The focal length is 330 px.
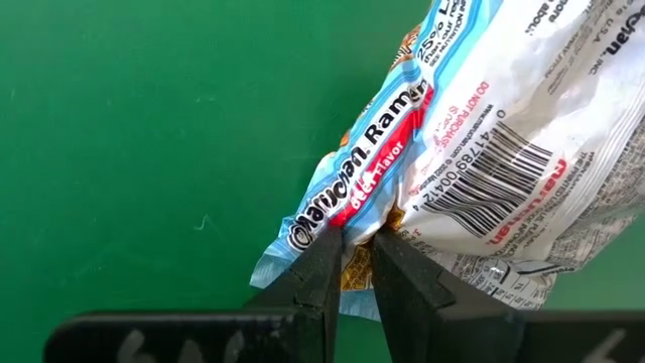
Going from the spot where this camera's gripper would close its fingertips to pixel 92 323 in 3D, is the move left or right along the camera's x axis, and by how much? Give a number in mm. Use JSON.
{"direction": "left", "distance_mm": 36}

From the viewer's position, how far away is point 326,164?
0.104 meters

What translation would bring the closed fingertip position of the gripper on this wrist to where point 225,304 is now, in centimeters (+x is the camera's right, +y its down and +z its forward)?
(-4.4, 2.1, 0.1)

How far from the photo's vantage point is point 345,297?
0.112 metres

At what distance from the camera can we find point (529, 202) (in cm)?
8.3

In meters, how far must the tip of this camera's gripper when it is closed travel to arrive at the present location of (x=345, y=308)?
0.025

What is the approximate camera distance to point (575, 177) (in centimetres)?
7.8

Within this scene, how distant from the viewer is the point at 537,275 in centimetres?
10.5

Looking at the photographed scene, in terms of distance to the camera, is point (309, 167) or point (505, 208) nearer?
point (505, 208)

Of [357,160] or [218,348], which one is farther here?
[357,160]

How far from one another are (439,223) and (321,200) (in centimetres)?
3.5

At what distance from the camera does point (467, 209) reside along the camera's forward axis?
8.8 centimetres

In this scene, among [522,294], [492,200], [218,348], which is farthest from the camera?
[522,294]

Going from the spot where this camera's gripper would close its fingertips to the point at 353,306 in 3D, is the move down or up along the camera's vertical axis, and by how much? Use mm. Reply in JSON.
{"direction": "down", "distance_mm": 24}

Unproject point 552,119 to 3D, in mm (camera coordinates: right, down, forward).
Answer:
(55, -16, 78)

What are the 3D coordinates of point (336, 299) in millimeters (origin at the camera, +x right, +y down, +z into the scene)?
(3, 30, 84)

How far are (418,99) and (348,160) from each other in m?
0.026

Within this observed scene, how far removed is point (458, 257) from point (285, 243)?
54 mm

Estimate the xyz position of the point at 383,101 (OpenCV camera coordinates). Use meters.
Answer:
(0.017, -0.024, 0.094)

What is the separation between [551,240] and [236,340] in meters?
0.091

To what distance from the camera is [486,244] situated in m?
0.092

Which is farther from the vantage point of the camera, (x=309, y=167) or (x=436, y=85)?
(x=309, y=167)

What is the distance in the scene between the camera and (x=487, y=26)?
3.06 inches

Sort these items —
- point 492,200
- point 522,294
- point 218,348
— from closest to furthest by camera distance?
point 218,348
point 492,200
point 522,294

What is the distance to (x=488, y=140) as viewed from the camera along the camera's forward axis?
80 mm

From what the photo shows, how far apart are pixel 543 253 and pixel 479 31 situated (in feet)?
0.211
